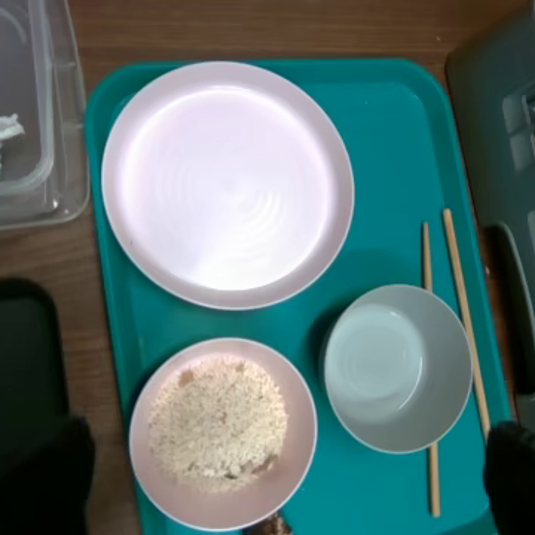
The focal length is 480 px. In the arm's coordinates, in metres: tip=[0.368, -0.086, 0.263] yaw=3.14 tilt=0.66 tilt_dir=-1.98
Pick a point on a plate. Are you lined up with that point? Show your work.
Plate: at (228, 190)
Going straight down, the gripper lands at: (182, 366)
Error right in the image ≈ 0.030 m
Error up in the image ≈ 0.130 m
Image right, in the arm's axes = (cos(yaw), sin(yaw)) = (cos(3.14), sin(3.14)) = (-1.000, 0.002)
Image up, in the arm's axes = (-sin(yaw), cos(yaw)) = (-0.002, -1.000)
Move = error right × image right + error up × image up = 0.030 × (-1.000, 0.002) + 0.130 × (-0.002, -1.000) = (-0.030, -0.130) m
New position = tip + move = (0.368, -0.086) + (-0.030, -0.130) = (0.338, -0.216) m
Length of the move = √((-0.030)² + (-0.130)²) = 0.133 m
Lined up (within 0.02 m)? 0.133 ≥ 0.02, so no
